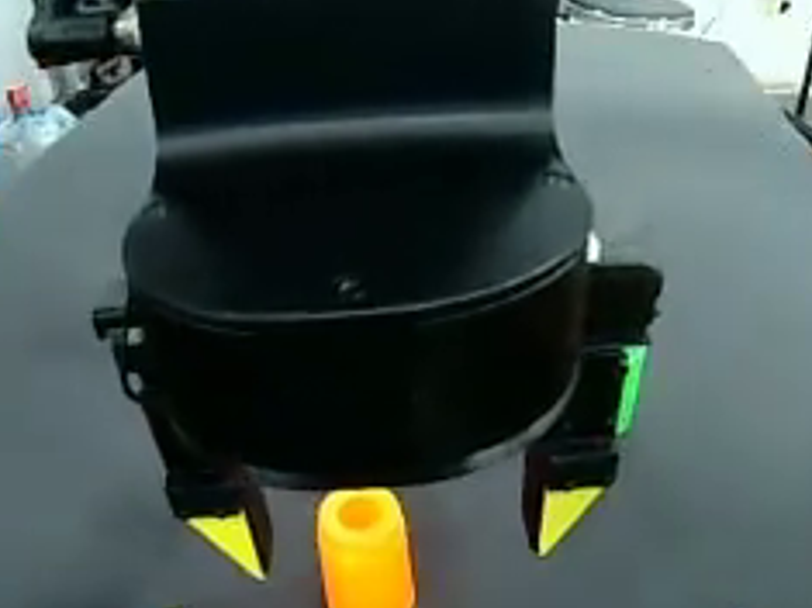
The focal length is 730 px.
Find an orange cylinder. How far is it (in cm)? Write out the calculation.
Position in the image: (361, 523)
Endpoints: (321, 568), (410, 555)
Size in the image = √((410 − 321)² + (568 − 555)²) = 90 px
True size ≈ 3.0 cm
Distance from the camera = focal length × true size / size in the image = 730 × 3.0 / 90 = 24.3 cm
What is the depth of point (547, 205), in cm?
9.9
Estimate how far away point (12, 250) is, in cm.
43.6
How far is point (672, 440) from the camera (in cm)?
32.5
